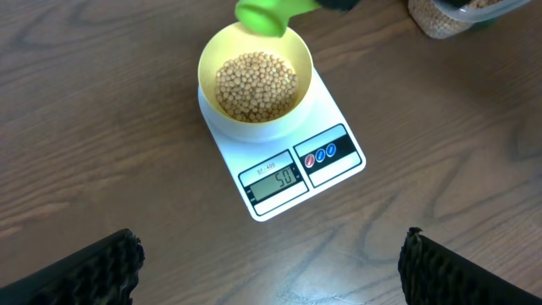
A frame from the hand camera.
The round pale yellow bowl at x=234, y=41 — how much sideways and how much up or down to line up?
[A] right: 4 centimetres; up: 5 centimetres
[B] left: 4 centimetres; up: 5 centimetres
[C] left: 4 centimetres; down: 5 centimetres
[D] right: 4 centimetres; down: 5 centimetres
Answer:
B
If the gripper were to line up with the white scale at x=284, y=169, would it shift left or right?
[A] right
[B] left
Answer:
A
From this vantage point, how far off is the white scale?
[A] 47 centimetres
[B] 22 centimetres
[C] 32 centimetres
Answer:
C
please estimate depth for the round pale yellow bowl
[A] 11 centimetres
[B] 31 centimetres
[C] 19 centimetres
Answer:
B
